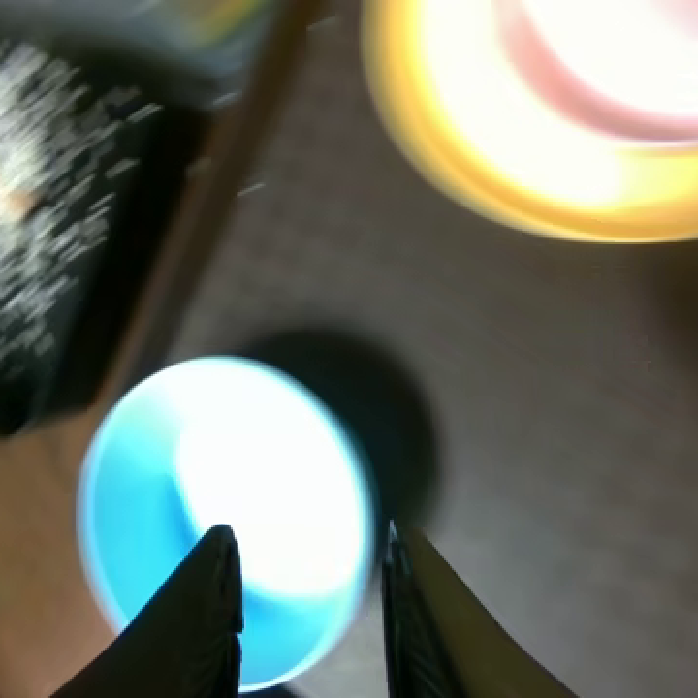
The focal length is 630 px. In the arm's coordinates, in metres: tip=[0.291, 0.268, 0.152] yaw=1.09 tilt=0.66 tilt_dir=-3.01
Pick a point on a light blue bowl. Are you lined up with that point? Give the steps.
Light blue bowl: at (220, 410)
Spot straight below the gripper: (472, 474)
Gap right in the picture ≈ -0.104 m
Gap up in the picture ≈ 0.024 m
Picture right, in the arm's axes = (cos(yaw), sin(yaw)) = (cos(1.09), sin(1.09)) = (0.462, 0.887)
Picture up, in the arm's axes = (-sin(yaw), cos(yaw)) = (-0.887, 0.462)
Move = gap right × picture right + gap up × picture up = -0.104 × (0.462, 0.887) + 0.024 × (-0.887, 0.462) = (-0.069, -0.081) m
Target = tip + move = (0.291, 0.268) + (-0.069, -0.081) = (0.222, 0.187) m
Distance to move = √((-0.069)² + (-0.081)²) = 0.106 m
Lined up (within 0.02 m)? 0.106 ≥ 0.02, so no
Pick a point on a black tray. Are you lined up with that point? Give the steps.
Black tray: at (8, 404)
Spot straight below the gripper: (472, 474)
Gap right in the picture ≈ -0.239 m
Gap up in the picture ≈ 0.025 m
Picture right, in the arm's axes = (cos(yaw), sin(yaw)) = (cos(1.09), sin(1.09)) = (0.462, 0.887)
Picture up, in the arm's axes = (-sin(yaw), cos(yaw)) = (-0.887, 0.462)
Move = gap right × picture right + gap up × picture up = -0.239 × (0.462, 0.887) + 0.025 × (-0.887, 0.462) = (-0.133, -0.200) m
Target = tip + move = (0.291, 0.268) + (-0.133, -0.200) = (0.158, 0.068) m
Distance to move = √((-0.133)² + (-0.200)²) = 0.240 m
Lined up (within 0.02 m)? 0.240 ≥ 0.02, so no
